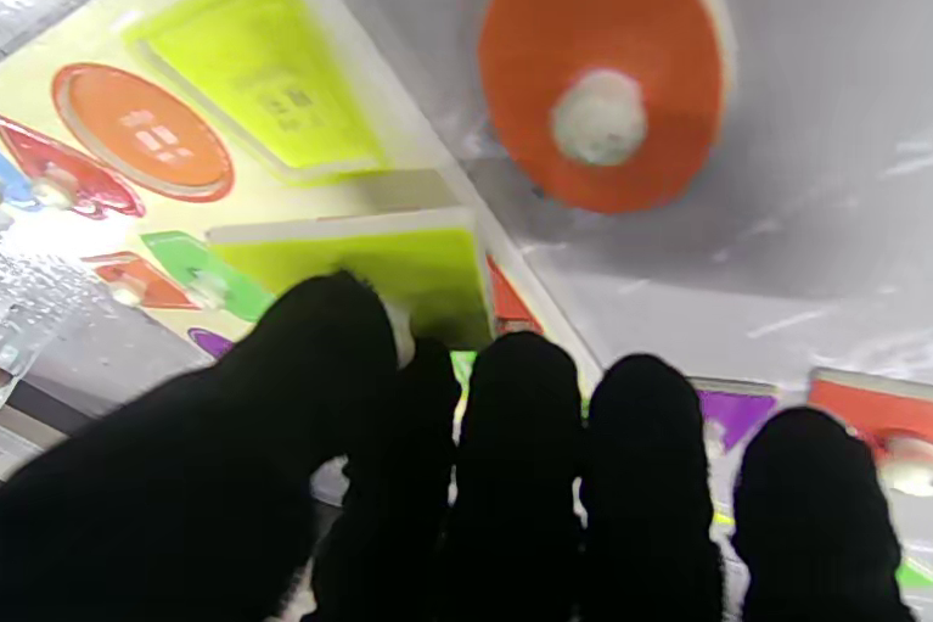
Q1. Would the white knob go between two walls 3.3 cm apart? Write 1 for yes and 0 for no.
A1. 1

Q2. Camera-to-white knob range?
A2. approximately 9.6 cm

